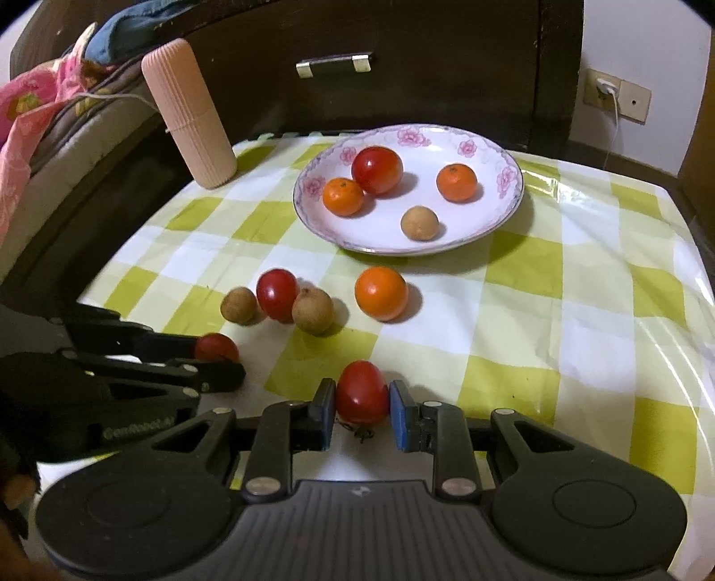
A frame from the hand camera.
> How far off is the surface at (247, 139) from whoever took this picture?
about 449 mm
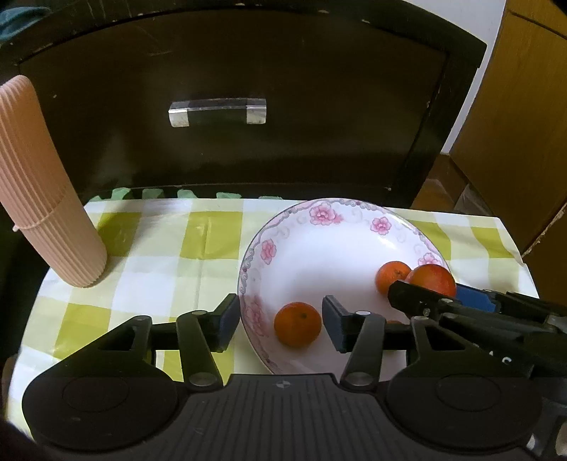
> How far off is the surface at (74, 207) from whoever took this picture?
about 159 mm
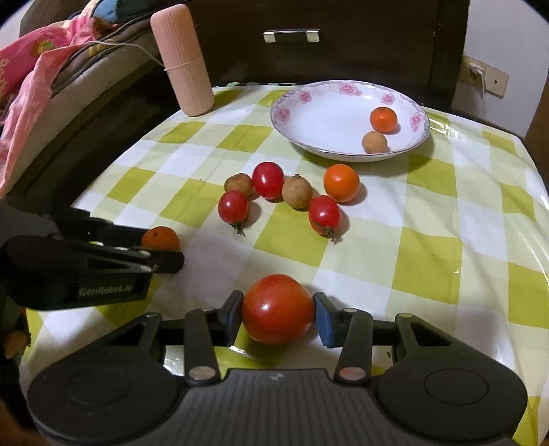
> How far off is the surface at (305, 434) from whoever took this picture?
about 38 mm
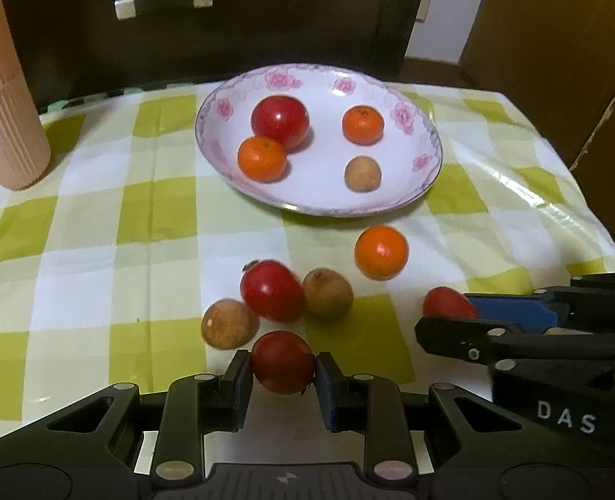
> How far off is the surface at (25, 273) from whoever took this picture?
about 196 mm
